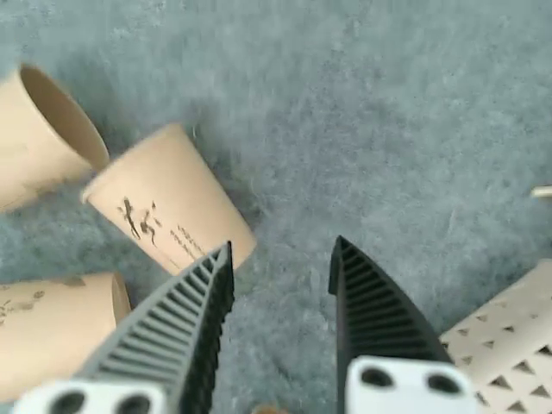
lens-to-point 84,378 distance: 0.078 m
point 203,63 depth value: 0.276 m
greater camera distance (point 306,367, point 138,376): point 306,367
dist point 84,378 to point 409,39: 0.301 m
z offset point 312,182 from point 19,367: 0.082 m
